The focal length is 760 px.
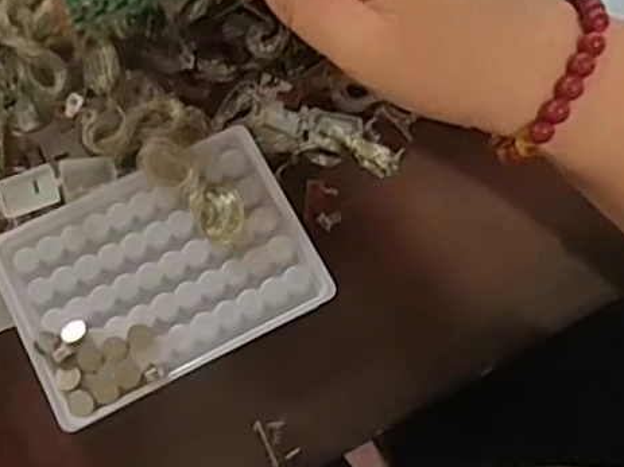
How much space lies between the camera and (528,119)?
0.261 meters

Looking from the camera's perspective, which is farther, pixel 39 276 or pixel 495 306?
pixel 495 306

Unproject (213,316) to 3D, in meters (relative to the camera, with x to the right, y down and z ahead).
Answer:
(-0.044, 0.037, 0.336)

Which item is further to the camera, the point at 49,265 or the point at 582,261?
the point at 582,261

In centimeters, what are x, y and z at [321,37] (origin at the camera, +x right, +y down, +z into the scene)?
(0.3, -6.6, 26.1)

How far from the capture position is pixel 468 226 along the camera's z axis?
0.380 m

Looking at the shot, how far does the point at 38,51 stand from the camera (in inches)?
14.10

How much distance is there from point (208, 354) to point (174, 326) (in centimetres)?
2.0

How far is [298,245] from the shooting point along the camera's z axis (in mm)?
349

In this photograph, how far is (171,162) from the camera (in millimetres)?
342

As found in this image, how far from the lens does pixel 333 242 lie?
1.234ft

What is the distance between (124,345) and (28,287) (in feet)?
0.175

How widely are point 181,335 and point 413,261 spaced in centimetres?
12.1

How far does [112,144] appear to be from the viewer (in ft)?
1.155

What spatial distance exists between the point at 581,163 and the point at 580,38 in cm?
4.1

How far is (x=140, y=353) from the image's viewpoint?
327mm

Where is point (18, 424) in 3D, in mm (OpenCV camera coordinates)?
(-131, 85, 327)

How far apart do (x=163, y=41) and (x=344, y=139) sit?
9.8 centimetres

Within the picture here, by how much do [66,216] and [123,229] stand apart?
27 mm

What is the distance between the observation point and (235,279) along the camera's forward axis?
0.343 metres

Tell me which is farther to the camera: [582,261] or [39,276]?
[582,261]
